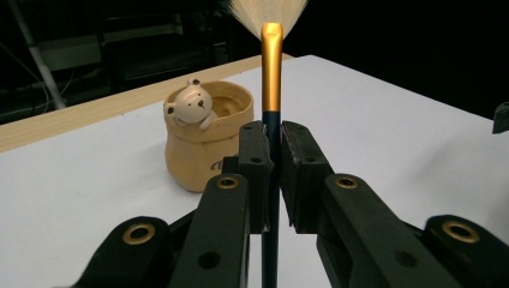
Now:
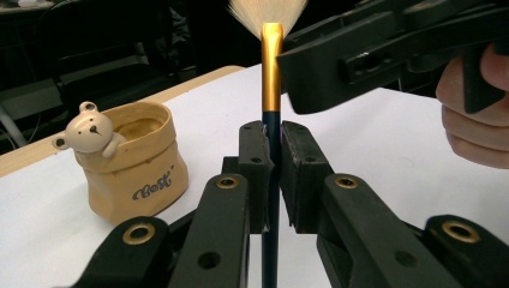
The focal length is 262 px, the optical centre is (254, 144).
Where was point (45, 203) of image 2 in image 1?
[120, 158]
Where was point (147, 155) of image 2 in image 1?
[231, 132]
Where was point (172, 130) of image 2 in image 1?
[251, 113]
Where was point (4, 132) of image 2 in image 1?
[39, 81]
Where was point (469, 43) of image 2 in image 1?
moved
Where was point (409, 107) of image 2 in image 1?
[457, 123]
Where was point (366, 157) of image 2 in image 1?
[414, 165]
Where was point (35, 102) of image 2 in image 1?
[72, 57]
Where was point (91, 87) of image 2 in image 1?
[129, 50]
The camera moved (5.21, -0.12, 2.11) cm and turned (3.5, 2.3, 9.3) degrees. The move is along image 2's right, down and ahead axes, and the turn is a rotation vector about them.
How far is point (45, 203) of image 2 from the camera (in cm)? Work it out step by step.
In image 1: (120, 158)
Lens distortion: small
Corrected for the turn = (120, 158) rotated by (-3.5, -2.3, -9.3) degrees = (111, 198)
Disparity in x = 111 − 45 = 66 px
Pixels from centre = 111 − 254 = -143 px
Depth = (focal length × move right − pixels from centre × move ahead) ÷ disparity = (262 × 5.21 − (-143) × 2.11) ÷ 66 = (1365.02 − (-301.73)) ÷ 66 = 1666.75 ÷ 66 = 25.3 cm
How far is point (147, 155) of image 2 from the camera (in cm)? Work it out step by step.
In image 1: (231, 132)
Lens distortion: small
Corrected for the turn = (231, 132) rotated by (-3.5, -2.3, -9.3) degrees = (220, 153)
Disparity in x = 220 − 147 = 73 px
Pixels from centre = 220 − 254 = -34 px
Depth = (focal length × move right − pixels from centre × move ahead) ÷ disparity = (262 × 5.21 − (-34) × 2.11) ÷ 73 = (1365.02 − (-71.74)) ÷ 73 = 1436.76 ÷ 73 = 19.7 cm
